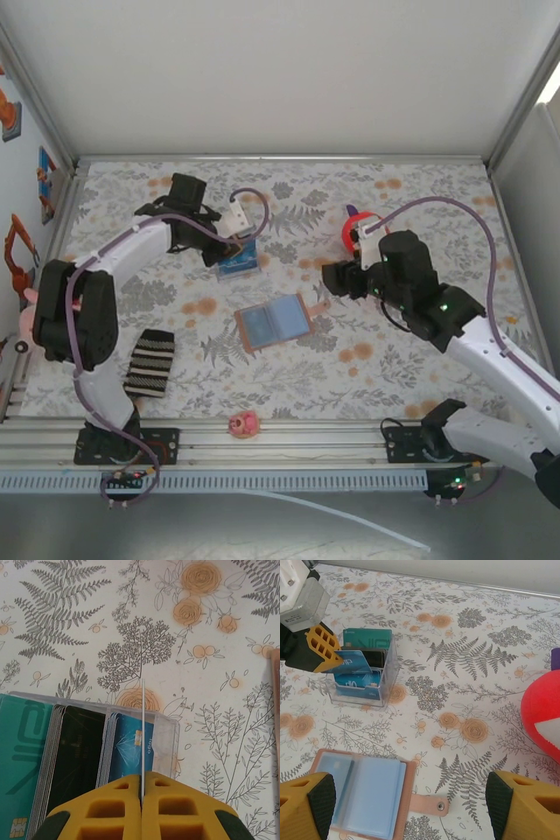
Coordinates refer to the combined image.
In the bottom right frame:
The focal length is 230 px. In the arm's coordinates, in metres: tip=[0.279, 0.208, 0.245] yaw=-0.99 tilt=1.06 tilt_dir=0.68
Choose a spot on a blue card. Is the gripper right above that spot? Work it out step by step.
Blue card: at (355, 663)
Spot straight below the gripper: (445, 828)
Offset right in the image: about -0.106 m
Offset up in the image: about 0.210 m
Image right, in the arm's axes = (cos(yaw), sin(yaw)) = (cos(-0.99), sin(-0.99)) = (0.549, -0.836)
Image up, in the arm's axes = (-sin(yaw), cos(yaw)) = (0.836, 0.549)
Move = offset right * image right + offset up * image up = -0.106 * (0.549, -0.836) + 0.210 * (0.836, 0.549) = (0.117, 0.204) m
Target = tip + move = (0.279, 0.208) + (0.117, 0.204) = (0.396, 0.412) m
Distance to move = sqrt(0.117^2 + 0.204^2) = 0.235 m
Lined up (within 0.02 m)? 0.235 >= 0.02, so no
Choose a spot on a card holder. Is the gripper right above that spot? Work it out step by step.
Card holder: at (368, 793)
Spot straight below the gripper: (445, 828)
Offset right in the image: about -0.098 m
Offset up in the image: about 0.043 m
Image right, in the arm's axes = (cos(yaw), sin(yaw)) = (cos(-0.99), sin(-0.99)) = (0.549, -0.836)
Image up, in the arm's axes = (-sin(yaw), cos(yaw)) = (0.836, 0.549)
Move = offset right * image right + offset up * image up = -0.098 * (0.549, -0.836) + 0.043 * (0.836, 0.549) = (-0.018, 0.106) m
Target = tip + move = (0.279, 0.208) + (-0.018, 0.106) = (0.261, 0.314) m
Distance to move = sqrt((-0.018)^2 + 0.106^2) = 0.108 m
Lined up (within 0.02 m)? 0.108 >= 0.02, so no
